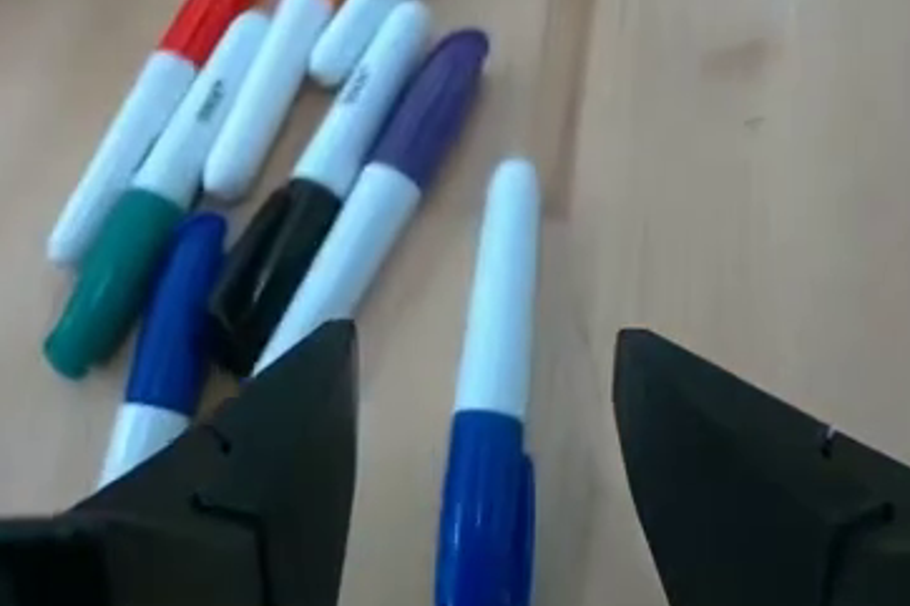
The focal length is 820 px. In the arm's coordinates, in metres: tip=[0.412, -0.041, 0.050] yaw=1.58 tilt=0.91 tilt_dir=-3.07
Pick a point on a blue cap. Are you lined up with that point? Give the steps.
Blue cap: at (478, 423)
Spot straight below the gripper: (500, 424)
Gap right in the picture ≈ -0.004 m
Gap up in the picture ≈ 0.000 m
Picture right, in the arm's axes = (cos(yaw), sin(yaw)) = (cos(1.58), sin(1.58)) = (-0.009, 1.000)
Picture up, in the arm's axes = (-sin(yaw), cos(yaw)) = (-1.000, -0.009)
Move = gap right * picture right + gap up * picture up = -0.004 * (-0.009, 1.000) + 0.000 * (-1.000, -0.009) = (0.000, -0.004) m
Goal = tip + move = (0.412, -0.041) + (0.000, -0.004) = (0.412, -0.045) m
Length of the move = sqrt(0.000^2 + (-0.004)^2) = 0.004 m
Lined up (within 0.02 m)? 0.004 < 0.02, so yes
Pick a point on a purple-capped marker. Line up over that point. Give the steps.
Purple-capped marker: at (378, 174)
Spot straight below the gripper: (500, 424)
Gap right in the picture ≈ -0.021 m
Gap up in the picture ≈ 0.048 m
Picture right, in the arm's axes = (cos(yaw), sin(yaw)) = (cos(1.58), sin(1.58)) = (-0.009, 1.000)
Picture up, in the arm's axes = (-sin(yaw), cos(yaw)) = (-1.000, -0.009)
Move = gap right * picture right + gap up * picture up = -0.021 * (-0.009, 1.000) + 0.048 * (-1.000, -0.009) = (-0.048, -0.021) m
Goal = tip + move = (0.412, -0.041) + (-0.048, -0.021) = (0.364, -0.062) m
Length of the move = sqrt((-0.048)^2 + (-0.021)^2) = 0.052 m
Lined up before the move (within 0.02 m)? 0.052 >= 0.02, so no
